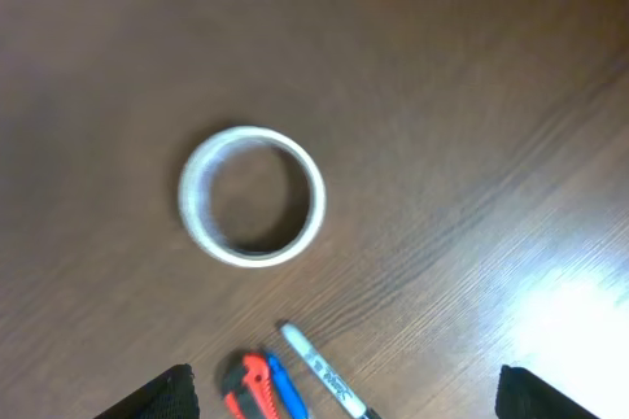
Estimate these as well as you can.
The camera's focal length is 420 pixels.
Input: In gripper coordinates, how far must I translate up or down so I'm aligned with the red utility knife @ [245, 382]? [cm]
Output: 15.4 cm down
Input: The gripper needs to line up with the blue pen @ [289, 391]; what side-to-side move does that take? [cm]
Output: 4.5 cm to the left
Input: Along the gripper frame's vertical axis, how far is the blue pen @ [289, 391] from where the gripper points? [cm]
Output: 16.0 cm down
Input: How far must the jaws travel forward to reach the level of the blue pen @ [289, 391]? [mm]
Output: 157 mm
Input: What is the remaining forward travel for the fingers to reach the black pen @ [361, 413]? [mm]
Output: 153 mm
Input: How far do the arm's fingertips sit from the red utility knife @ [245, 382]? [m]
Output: 0.234 m
